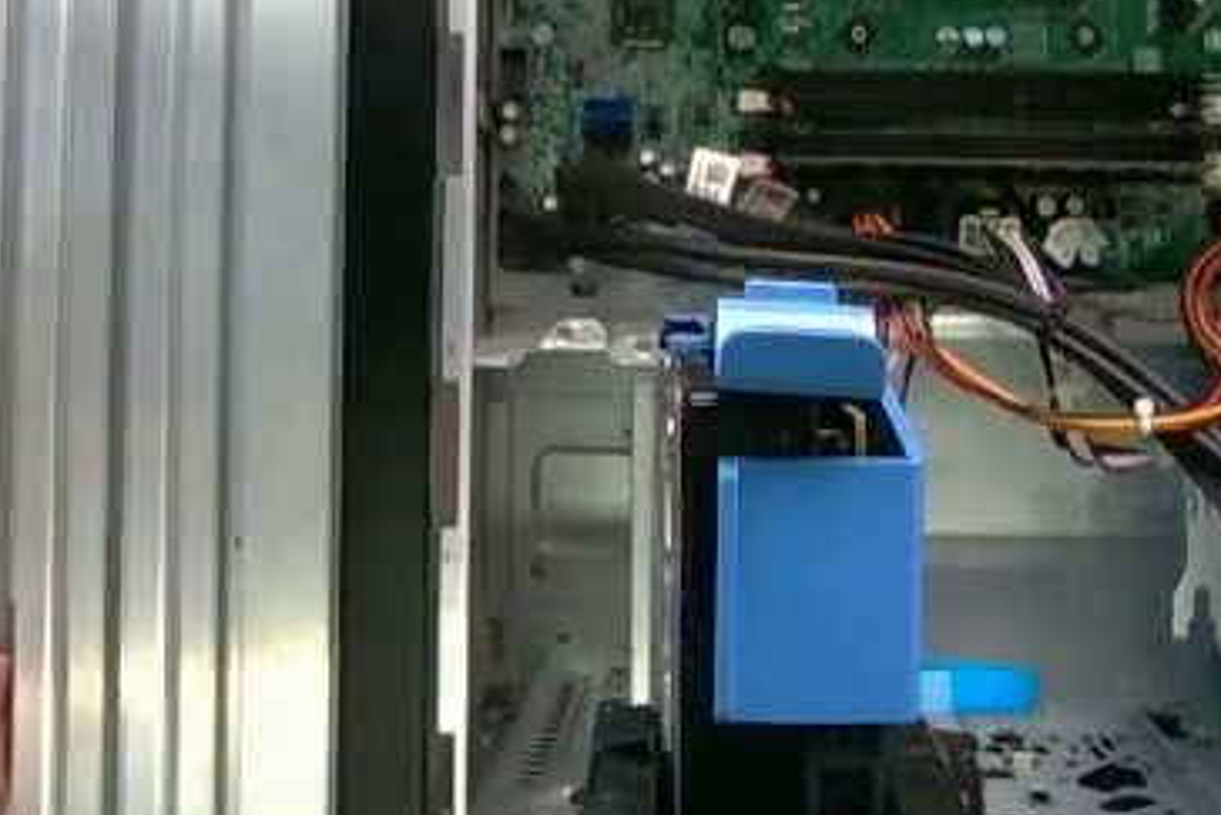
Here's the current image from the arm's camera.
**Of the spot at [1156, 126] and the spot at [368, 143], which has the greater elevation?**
The spot at [368, 143].

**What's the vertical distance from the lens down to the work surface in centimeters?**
Around 45.3 centimeters.

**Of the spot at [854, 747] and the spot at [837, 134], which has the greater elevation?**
The spot at [854, 747].

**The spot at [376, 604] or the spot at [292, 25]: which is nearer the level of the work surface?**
The spot at [292, 25].

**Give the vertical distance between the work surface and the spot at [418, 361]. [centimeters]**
Around 17.3 centimeters.

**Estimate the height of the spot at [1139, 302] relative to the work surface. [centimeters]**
Around 1.5 centimeters.

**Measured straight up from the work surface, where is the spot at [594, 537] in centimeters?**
Around 0.0 centimeters.

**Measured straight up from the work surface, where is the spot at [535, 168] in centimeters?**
Around 1.8 centimeters.

